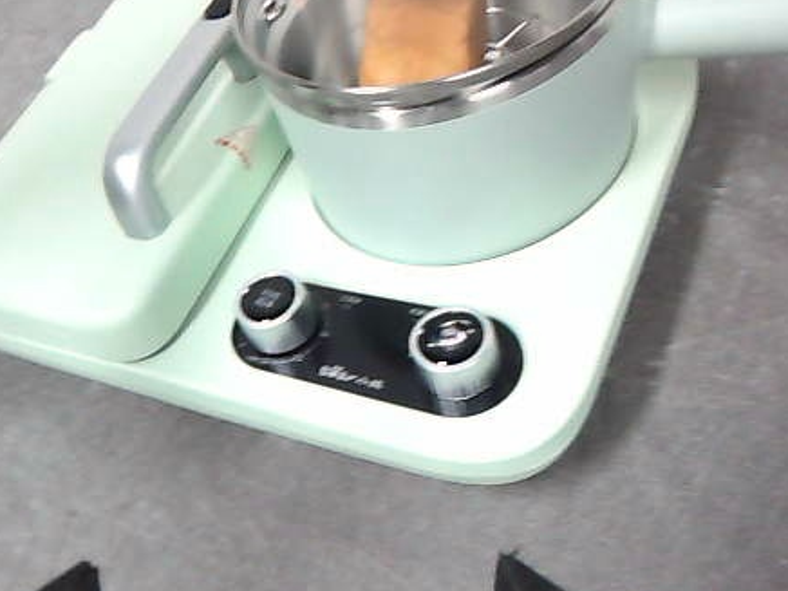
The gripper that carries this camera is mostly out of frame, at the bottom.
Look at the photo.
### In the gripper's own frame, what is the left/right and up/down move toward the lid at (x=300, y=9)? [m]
Right 0.003 m, up 0.099 m.

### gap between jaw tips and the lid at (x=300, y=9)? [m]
Approx. 0.311 m.

